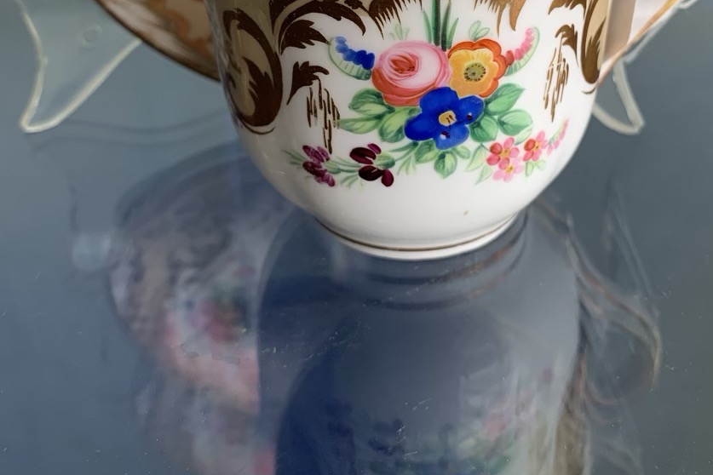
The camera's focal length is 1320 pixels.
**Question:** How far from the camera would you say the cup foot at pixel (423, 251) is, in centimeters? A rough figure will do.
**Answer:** 25cm

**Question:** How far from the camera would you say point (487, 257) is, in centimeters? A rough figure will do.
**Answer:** 26cm

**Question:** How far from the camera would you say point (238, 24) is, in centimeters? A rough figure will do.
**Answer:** 23cm

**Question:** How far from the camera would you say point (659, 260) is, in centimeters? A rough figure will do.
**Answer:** 26cm

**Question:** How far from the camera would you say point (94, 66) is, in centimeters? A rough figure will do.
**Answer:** 32cm

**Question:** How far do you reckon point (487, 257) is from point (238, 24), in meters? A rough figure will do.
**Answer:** 0.07m

